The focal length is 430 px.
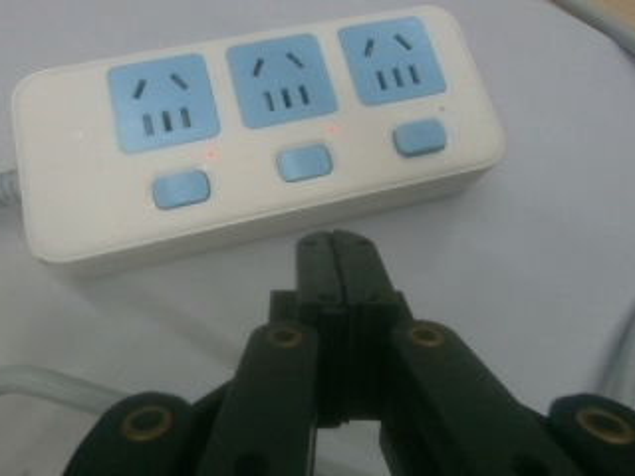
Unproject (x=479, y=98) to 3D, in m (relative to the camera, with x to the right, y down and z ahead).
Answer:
(0.059, -0.051, 0.161)

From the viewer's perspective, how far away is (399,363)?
0.069 meters

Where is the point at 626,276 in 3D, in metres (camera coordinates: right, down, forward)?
(0.126, 0.016, 0.183)

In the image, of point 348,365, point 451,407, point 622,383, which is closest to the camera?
point 451,407

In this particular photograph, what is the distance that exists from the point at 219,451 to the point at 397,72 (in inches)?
5.67

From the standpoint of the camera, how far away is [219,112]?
0.146 meters

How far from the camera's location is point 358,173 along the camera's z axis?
14.7cm

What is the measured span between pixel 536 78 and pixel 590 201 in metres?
0.061

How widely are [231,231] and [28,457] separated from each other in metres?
0.103

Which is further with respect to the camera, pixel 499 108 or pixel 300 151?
pixel 499 108

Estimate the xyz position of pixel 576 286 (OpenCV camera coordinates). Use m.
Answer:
(0.104, 0.020, 0.180)

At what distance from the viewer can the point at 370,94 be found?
154mm

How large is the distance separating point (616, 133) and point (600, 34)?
5.2cm

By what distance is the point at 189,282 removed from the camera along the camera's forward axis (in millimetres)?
160

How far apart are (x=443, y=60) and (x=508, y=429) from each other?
0.143 m

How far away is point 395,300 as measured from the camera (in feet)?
0.265

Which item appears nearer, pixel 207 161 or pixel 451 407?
pixel 451 407

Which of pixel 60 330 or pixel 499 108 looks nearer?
pixel 60 330

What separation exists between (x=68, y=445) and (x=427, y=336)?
0.446ft

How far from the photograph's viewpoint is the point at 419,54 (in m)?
0.161

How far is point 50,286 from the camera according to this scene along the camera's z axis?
0.154 metres

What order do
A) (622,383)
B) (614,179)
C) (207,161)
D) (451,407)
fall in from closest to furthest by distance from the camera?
(451,407) → (207,161) → (622,383) → (614,179)

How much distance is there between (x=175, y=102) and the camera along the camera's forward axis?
144 millimetres
